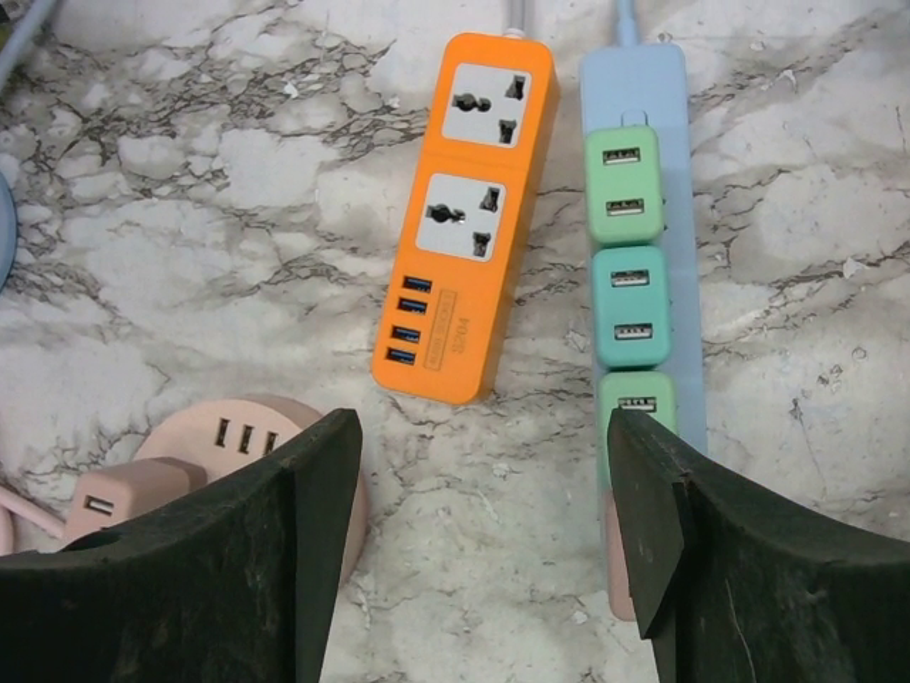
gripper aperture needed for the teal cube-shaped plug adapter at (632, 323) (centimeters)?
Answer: approximately 2.5 cm
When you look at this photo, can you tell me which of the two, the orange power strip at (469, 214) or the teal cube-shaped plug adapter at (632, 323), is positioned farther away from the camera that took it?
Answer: the orange power strip
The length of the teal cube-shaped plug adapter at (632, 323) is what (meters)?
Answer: approximately 0.041 m
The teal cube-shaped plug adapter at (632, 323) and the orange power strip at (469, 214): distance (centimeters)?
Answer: approximately 9.3 cm
